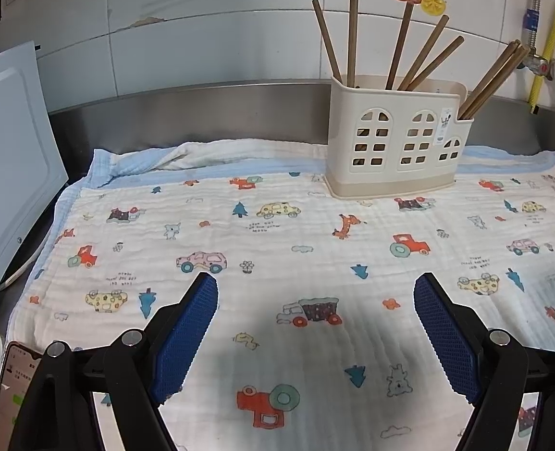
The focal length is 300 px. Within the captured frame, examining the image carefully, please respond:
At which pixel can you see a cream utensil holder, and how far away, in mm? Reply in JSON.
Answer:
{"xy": [401, 142], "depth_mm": 313}

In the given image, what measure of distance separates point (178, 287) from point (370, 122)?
25.9 cm

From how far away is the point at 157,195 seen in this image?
38.1cm

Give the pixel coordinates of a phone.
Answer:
[12,396]

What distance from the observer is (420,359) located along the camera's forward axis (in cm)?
20.1

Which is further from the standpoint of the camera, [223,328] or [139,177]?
[139,177]

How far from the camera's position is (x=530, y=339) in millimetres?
186

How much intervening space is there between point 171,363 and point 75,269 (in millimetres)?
285

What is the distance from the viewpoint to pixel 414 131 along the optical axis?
303 millimetres

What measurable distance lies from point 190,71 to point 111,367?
429 mm

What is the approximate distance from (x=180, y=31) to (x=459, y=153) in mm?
438

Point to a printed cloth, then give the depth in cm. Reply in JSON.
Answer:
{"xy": [313, 252], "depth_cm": 29.8}

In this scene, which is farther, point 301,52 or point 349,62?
point 301,52

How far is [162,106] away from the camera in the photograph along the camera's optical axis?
399 millimetres

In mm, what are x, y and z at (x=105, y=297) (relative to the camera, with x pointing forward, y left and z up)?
(255, 173, -74)

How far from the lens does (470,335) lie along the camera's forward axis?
0.067m

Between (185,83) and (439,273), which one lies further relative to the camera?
(185,83)

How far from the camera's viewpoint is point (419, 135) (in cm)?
30.8

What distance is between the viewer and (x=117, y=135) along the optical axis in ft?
1.379

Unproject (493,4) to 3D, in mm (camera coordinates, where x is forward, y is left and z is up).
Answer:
(292, -356, 372)
